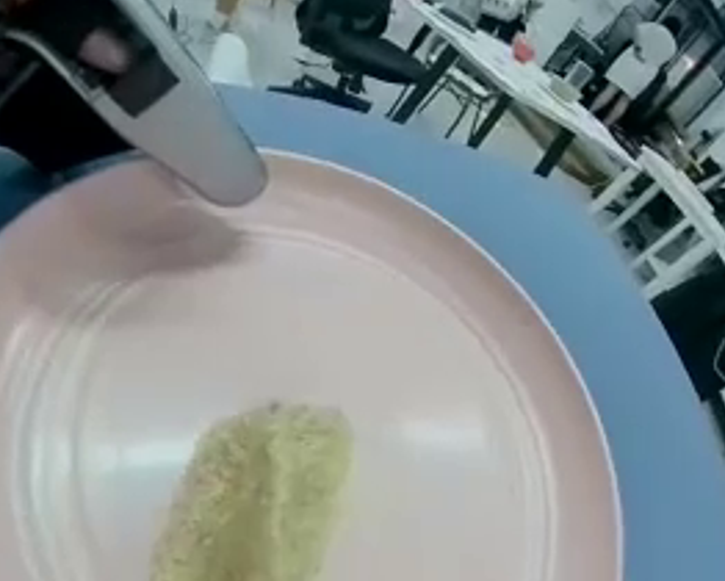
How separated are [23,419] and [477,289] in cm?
20.4

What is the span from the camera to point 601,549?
0.142 m

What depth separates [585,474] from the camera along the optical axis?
0.168 meters

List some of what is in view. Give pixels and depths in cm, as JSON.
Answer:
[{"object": "round pink plate", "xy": [45, 397], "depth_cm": 10.1}]

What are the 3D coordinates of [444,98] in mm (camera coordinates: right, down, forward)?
(621, -1405, 3141)

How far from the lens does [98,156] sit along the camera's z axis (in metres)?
0.161

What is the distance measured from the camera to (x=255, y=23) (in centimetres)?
281.6

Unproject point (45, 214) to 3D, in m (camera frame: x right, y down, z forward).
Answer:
(-0.101, -0.031, 0.115)

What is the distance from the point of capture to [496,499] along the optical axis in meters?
0.159

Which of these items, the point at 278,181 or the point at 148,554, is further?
the point at 278,181

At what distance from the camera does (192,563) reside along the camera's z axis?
0.095 m

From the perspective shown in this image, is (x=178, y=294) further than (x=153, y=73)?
Yes

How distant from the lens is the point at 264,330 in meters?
0.163

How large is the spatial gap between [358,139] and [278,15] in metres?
3.523

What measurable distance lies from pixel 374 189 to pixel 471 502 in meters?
0.147

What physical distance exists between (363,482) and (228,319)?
81 millimetres

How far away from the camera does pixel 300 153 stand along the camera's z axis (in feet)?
0.873

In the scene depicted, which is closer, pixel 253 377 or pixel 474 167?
pixel 253 377
